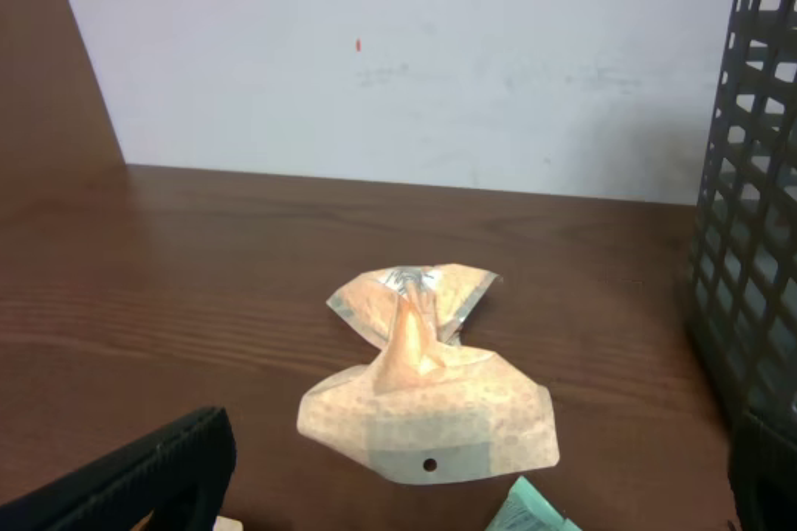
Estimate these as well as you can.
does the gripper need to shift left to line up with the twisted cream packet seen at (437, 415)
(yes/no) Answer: yes
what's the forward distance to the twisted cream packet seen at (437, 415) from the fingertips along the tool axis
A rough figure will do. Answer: 5 in
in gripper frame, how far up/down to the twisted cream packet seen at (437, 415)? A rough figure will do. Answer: down 5 in
